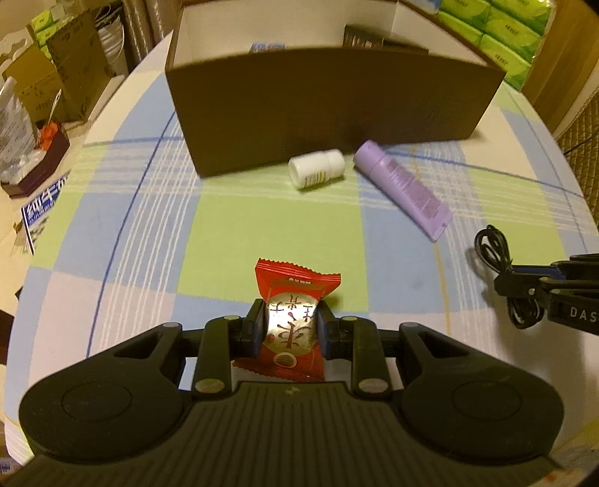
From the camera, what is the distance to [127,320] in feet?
0.603

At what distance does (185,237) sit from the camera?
0.726ft

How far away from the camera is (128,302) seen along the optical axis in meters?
0.191

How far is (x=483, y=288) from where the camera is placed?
0.206 metres

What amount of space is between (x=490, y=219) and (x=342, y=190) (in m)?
0.167

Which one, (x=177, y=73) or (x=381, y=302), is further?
(x=381, y=302)

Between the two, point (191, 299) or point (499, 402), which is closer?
point (499, 402)

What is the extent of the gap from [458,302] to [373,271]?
8.1 centimetres

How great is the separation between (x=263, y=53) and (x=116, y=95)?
312 millimetres

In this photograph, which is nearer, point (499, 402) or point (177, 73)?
point (499, 402)

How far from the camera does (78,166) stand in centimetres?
26.0

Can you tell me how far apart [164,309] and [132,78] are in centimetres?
38.3

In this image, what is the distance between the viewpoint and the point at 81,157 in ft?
0.874

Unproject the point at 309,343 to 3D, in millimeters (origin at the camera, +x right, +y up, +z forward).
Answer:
(9, -52, 131)

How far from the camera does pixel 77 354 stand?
164mm

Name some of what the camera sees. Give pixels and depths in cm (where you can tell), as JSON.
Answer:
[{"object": "purple tube", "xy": [402, 189], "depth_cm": 23.3}, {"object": "bag", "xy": [22, 127]}, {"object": "white pill bottle", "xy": [316, 172], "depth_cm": 23.4}, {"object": "brown cardboard box", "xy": [329, 108], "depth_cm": 21.5}, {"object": "red snack packet", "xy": [294, 303], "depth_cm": 13.8}]

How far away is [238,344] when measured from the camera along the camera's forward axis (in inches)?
3.85

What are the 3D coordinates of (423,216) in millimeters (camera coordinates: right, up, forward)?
(117, 19, 229)
